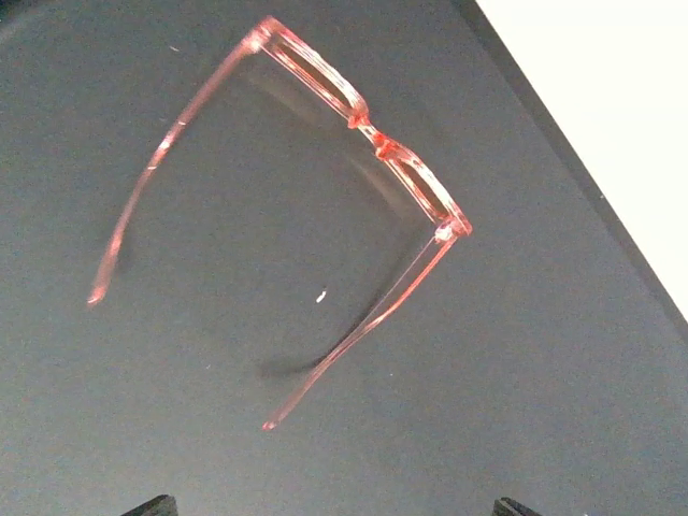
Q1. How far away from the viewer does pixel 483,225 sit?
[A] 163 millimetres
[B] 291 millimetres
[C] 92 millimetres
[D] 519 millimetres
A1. [B]

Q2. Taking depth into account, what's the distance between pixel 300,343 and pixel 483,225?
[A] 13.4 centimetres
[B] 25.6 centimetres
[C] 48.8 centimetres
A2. [A]

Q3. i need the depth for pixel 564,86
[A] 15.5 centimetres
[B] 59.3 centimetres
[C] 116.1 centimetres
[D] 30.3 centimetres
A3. [D]

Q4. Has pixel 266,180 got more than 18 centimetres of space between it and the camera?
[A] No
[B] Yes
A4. [B]

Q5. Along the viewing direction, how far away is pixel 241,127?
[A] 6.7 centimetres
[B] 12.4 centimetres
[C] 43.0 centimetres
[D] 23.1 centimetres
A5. [D]

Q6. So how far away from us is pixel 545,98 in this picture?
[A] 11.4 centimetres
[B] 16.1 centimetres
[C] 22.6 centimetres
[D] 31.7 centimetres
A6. [D]

